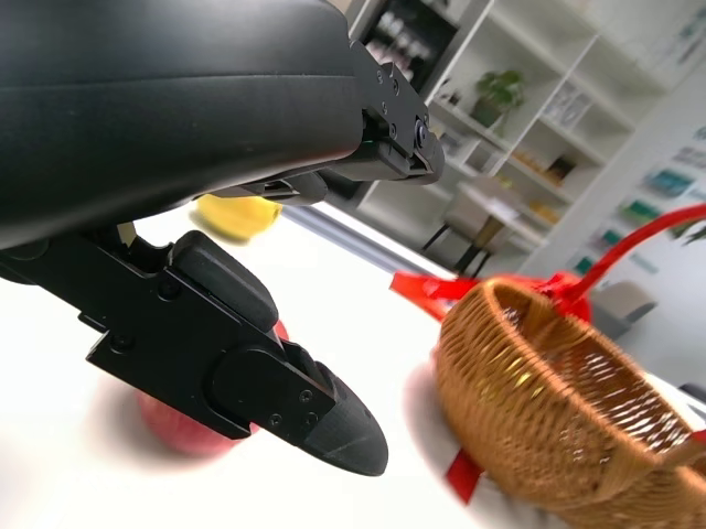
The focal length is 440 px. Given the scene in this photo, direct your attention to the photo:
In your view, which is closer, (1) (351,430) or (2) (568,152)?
(1) (351,430)

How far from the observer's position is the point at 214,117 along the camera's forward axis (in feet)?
0.203

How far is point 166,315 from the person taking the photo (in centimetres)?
8.8

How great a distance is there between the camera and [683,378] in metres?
2.485

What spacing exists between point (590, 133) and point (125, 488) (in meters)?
4.426

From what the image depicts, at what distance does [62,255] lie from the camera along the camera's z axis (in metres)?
0.076

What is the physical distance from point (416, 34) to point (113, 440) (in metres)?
3.743

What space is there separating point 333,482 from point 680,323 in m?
3.124

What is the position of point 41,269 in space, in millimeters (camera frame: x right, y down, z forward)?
(-56, 1, 76)

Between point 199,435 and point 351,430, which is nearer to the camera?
point 351,430

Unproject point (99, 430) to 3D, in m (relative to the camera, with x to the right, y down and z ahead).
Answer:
(-0.095, 0.061, 0.159)

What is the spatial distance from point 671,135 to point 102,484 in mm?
4109

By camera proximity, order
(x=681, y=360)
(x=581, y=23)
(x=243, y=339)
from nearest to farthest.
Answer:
(x=243, y=339) → (x=681, y=360) → (x=581, y=23)

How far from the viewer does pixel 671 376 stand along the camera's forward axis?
2.543 meters

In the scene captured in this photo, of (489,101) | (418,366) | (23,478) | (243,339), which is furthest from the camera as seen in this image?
(489,101)

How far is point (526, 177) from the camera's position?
4072 millimetres

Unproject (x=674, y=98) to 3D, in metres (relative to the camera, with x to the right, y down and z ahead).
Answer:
(2.469, -1.300, 3.384)

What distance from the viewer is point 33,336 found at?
175mm

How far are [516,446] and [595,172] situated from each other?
4.205 m

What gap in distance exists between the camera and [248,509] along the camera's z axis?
0.541 feet

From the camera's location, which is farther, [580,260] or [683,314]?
[580,260]

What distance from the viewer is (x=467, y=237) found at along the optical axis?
135.69 inches

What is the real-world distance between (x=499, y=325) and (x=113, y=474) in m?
0.197
